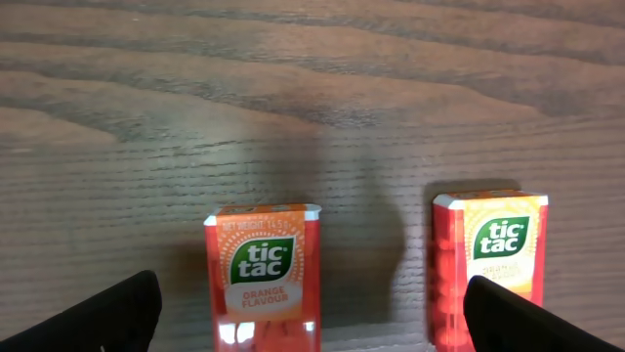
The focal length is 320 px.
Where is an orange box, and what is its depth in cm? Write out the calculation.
Pixel: (261, 236)
Endpoints: (209, 278), (318, 278)
Size in the image = 318 - 209 = 109 px
Real size ≈ 3.7 cm
Depth = focal length × real size / size in the image = 320 × 3.7 / 109 = 10.9 cm
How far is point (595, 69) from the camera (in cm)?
12.4
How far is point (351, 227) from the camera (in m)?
0.122
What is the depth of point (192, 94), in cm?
11.5
